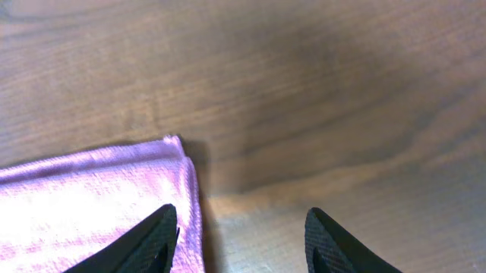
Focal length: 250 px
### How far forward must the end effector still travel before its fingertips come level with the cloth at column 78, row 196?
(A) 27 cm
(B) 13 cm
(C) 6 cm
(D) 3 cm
(C)

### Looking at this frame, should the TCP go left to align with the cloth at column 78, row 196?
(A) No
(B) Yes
(B)

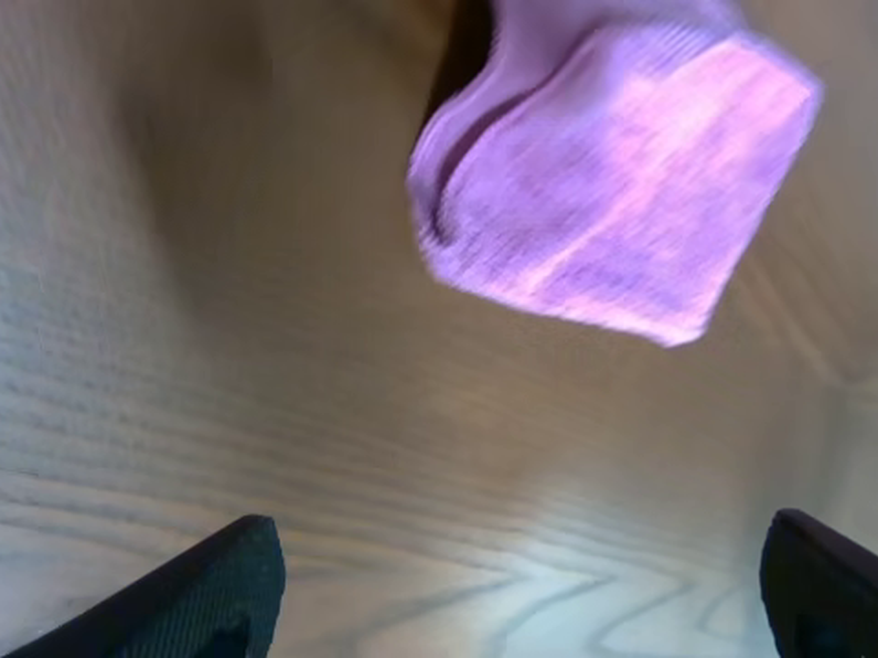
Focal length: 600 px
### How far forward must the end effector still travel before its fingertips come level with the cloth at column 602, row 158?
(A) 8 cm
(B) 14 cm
(B)

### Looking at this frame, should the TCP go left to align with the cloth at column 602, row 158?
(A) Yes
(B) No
(B)

